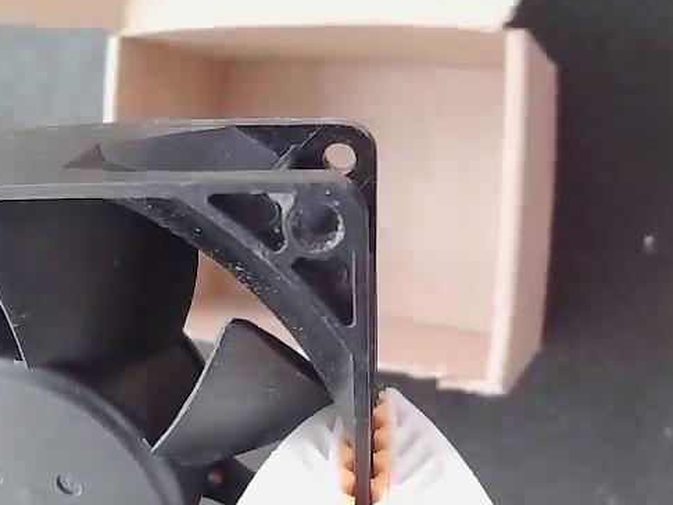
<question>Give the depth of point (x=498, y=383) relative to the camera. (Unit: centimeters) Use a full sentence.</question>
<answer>Point (x=498, y=383) is at a depth of 25.2 cm.</answer>
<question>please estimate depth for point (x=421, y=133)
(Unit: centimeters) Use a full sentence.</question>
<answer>The distance between the lens and point (x=421, y=133) is 34.7 cm.</answer>
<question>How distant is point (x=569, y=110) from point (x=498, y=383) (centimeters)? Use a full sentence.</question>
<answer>The actual distance between point (x=498, y=383) and point (x=569, y=110) is close to 13.5 cm.</answer>
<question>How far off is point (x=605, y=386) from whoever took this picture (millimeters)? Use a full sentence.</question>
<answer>The depth of point (x=605, y=386) is 321 mm.</answer>
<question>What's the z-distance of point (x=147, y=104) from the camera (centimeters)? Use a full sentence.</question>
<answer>Point (x=147, y=104) has a depth from the camera of 33.4 cm.</answer>
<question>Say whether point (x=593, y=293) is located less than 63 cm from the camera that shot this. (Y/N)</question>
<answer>Y</answer>
